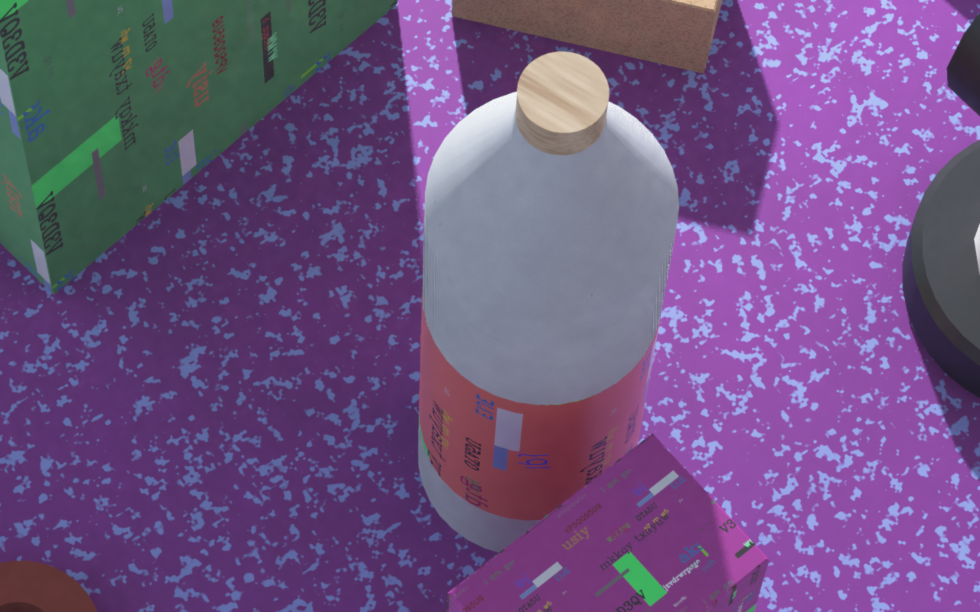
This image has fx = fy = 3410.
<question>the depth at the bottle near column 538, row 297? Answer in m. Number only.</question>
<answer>1.16</answer>
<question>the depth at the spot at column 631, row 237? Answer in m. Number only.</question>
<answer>1.15</answer>
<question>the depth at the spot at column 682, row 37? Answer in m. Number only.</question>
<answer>1.44</answer>
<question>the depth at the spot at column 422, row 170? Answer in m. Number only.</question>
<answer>1.44</answer>
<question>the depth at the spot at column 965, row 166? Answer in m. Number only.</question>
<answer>1.41</answer>
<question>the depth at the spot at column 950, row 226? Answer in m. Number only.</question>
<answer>1.40</answer>
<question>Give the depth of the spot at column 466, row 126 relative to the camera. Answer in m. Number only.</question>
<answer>1.17</answer>
